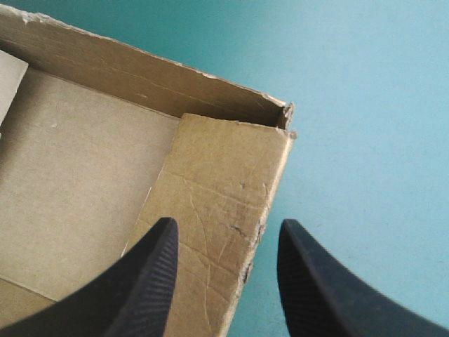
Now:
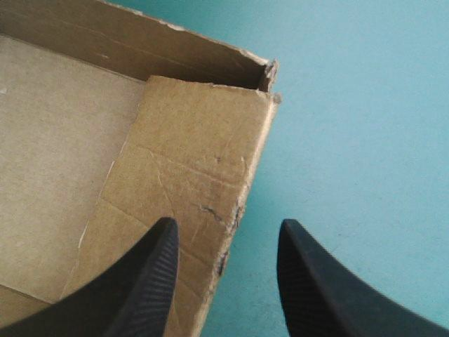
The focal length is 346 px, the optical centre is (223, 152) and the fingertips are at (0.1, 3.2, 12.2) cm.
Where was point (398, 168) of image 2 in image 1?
[403, 196]
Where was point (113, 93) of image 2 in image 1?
[148, 127]
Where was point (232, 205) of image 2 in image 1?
[255, 224]
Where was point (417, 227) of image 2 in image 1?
[421, 251]
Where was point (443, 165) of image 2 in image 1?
[445, 194]
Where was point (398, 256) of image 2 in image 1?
[404, 278]
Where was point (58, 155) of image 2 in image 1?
[100, 181]
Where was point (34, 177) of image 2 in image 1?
[78, 200]
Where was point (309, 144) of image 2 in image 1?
[321, 174]
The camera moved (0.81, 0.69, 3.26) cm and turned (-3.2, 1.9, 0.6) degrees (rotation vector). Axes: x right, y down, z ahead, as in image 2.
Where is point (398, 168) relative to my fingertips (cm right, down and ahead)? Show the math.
Match in image 1: (403, 196)
Lens distortion: small
Corrected for the turn = (403, 196) rotated by (3.2, -1.9, -0.6) degrees = (388, 174)
Parallax in x = 388 − 398 = -10 px
Pixels from centre = 388 − 223 = 165 px
Depth = (focal length × move right − pixels from centre × move ahead) / parallax = (346 × 0.81 − 165 × 3.26) / (-10) = (280.26 − 537.9) / (-10) = -257.64 / (-10) = 25.8 cm
Right of the camera = (x − centre x) × depth / focal length = (398 − 223) × 25.8 / 346 = 13.0 cm
Down from the camera = (y − centre y) × depth / focal length = (168 − 152) × 25.8 / 346 = 1.2 cm
From the fingertips = (right, down, depth) − fingertips = (13.0, 1.2, 25.8) − (0.1, 3.2, 12.2) = (12.9, -2.0, 13.6) cm
Between the fingers? no
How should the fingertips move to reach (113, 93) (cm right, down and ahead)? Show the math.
Match in image 1: (148, 127)
Lens distortion: small
Corrected for the turn = (148, 127) rotated by (3.2, -1.9, -0.6) degrees = (135, 108)
Parallax in x = 135 − 113 = 22 px
Pixels from centre = 135 − 223 = -88 px
Depth = (focal length × move right − pixels from centre × move ahead) / parallax = (346 × 0.81 − (-88) × 3.26) / 22 = (280.26 − (-286.88)) / 22 = 567.14 / 22 = 25.8 cm
Right of the camera = (x − centre x) × depth / focal length = (113 − 223) × 25.8 / 346 = -8.2 cm
Down from the camera = (y − centre y) × depth / focal length = (93 − 152) × 25.8 / 346 = -4.4 cm
From the fingertips = (right, down, depth) − fingertips = (-8.2, -4.4, 25.8) − (0.1, 3.2, 12.2) = (-8.3, -7.6, 13.6) cm
Between the fingers? no
